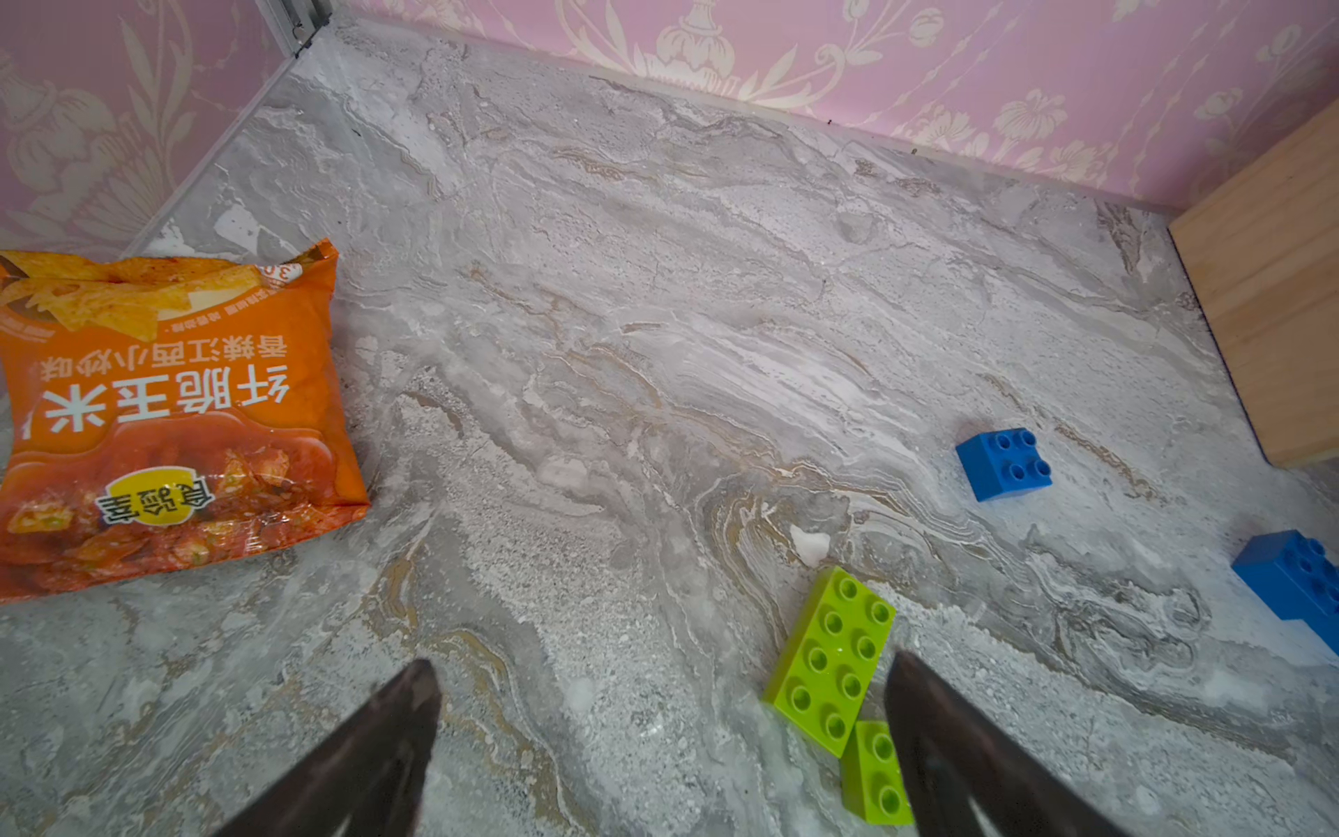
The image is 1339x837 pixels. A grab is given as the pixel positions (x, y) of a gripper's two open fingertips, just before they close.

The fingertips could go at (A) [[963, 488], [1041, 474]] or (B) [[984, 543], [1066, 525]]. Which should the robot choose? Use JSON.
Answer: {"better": "A", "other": "misses"}

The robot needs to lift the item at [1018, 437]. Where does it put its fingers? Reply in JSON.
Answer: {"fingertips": [[922, 435], [1071, 511]]}

